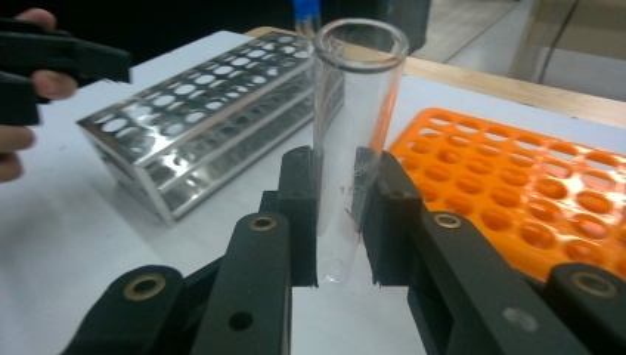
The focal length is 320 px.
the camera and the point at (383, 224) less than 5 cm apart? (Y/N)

N

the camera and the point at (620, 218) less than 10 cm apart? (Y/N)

N

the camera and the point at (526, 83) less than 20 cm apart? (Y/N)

N

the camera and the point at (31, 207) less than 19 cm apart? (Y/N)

N

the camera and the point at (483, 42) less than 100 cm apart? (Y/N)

N

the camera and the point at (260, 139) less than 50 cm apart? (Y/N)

Y

